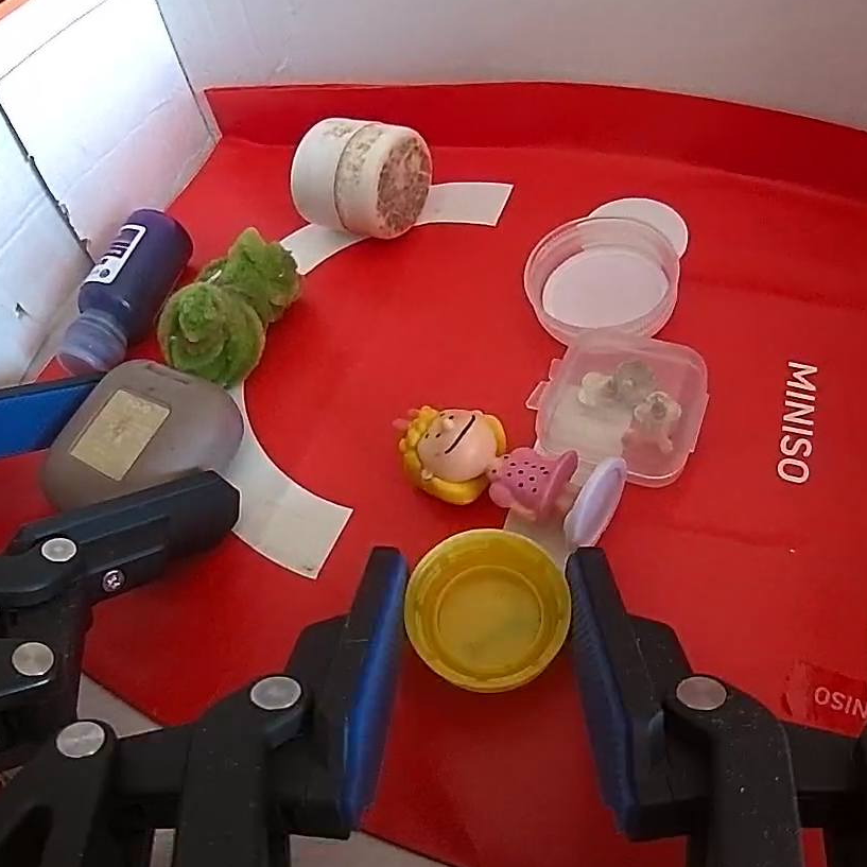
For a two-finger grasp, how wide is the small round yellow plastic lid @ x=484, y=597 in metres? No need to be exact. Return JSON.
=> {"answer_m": 0.03}
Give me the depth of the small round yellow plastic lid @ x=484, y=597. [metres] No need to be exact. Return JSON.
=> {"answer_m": 0.12}
